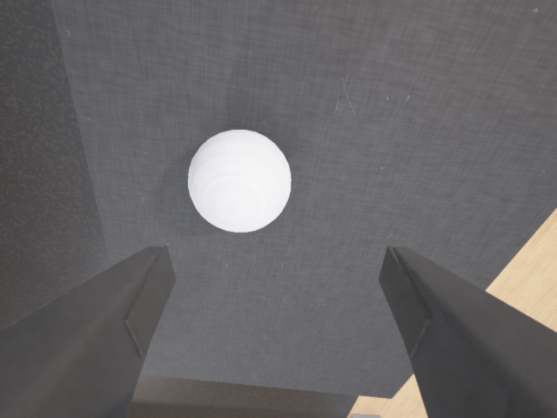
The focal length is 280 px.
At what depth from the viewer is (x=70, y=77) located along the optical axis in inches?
7.12

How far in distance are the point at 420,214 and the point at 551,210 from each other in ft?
0.351

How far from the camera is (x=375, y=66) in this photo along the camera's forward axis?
175 mm

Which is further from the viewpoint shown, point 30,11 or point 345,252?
point 345,252

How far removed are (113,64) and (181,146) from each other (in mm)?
64

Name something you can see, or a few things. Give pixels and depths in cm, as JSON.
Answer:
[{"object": "ball", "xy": [239, 180], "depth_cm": 15.0}]

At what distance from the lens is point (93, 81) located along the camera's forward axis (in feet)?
0.598

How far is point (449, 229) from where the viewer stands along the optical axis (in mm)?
244

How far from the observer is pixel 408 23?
0.532 ft

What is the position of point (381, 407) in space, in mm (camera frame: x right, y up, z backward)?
(675, -1302, -1811)

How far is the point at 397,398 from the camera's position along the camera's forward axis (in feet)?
5.690

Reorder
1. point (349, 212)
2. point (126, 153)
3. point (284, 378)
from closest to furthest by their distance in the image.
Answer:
point (126, 153), point (349, 212), point (284, 378)

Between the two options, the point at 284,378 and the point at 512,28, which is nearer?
the point at 512,28

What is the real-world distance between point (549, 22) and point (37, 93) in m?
0.323

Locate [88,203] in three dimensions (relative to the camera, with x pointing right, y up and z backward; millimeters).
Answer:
(-162, 5, -235)

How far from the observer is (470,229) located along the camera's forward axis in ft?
0.799

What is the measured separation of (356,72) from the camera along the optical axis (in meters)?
0.177

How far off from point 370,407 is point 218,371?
6.250 feet
